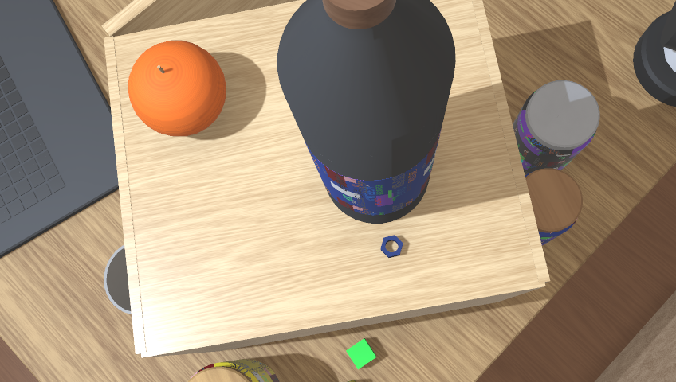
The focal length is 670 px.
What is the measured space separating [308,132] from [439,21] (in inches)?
3.31

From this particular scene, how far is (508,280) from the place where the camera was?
0.53 metres

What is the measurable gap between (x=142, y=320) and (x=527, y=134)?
1.383ft

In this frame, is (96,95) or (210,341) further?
(96,95)

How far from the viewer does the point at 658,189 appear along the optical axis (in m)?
1.66

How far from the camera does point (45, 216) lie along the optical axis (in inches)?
32.38

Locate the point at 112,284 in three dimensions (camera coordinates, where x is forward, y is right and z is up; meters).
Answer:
(0.734, -0.247, -0.103)

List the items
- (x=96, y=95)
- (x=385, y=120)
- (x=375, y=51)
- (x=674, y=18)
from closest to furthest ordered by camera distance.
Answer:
1. (x=375, y=51)
2. (x=385, y=120)
3. (x=674, y=18)
4. (x=96, y=95)

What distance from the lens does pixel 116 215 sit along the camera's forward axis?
2.717 feet

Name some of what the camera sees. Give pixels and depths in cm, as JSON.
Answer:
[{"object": "block", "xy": [361, 353], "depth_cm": 74.6}, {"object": "nut", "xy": [395, 240], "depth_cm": 53.4}, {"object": "jar", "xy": [556, 125], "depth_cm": 68.0}]

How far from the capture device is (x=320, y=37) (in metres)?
0.28

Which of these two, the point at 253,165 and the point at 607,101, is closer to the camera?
the point at 253,165

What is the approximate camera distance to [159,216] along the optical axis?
0.56m

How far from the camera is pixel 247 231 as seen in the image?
0.55m

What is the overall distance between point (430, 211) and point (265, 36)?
0.696 feet

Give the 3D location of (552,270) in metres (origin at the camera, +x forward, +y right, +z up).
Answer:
(0.773, 0.247, -0.091)

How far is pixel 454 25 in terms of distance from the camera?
0.58 m

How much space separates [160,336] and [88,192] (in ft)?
1.14
